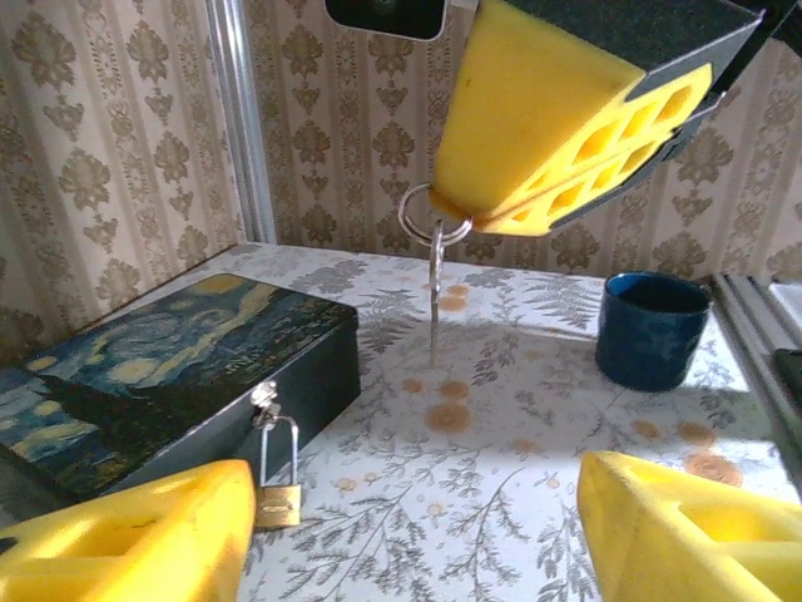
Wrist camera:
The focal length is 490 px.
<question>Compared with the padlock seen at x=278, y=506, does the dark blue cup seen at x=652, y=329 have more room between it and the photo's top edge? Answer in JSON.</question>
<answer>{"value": "no"}</answer>
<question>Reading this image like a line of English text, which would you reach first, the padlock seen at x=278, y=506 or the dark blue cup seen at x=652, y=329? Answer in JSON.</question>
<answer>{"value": "the padlock"}</answer>
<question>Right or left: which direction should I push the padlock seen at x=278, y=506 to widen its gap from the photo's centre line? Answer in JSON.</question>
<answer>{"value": "left"}</answer>
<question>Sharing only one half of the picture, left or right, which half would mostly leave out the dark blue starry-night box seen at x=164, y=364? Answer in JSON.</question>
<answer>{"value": "right"}</answer>
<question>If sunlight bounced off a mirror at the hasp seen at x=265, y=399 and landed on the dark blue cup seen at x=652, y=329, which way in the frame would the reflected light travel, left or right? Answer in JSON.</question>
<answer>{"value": "right"}</answer>
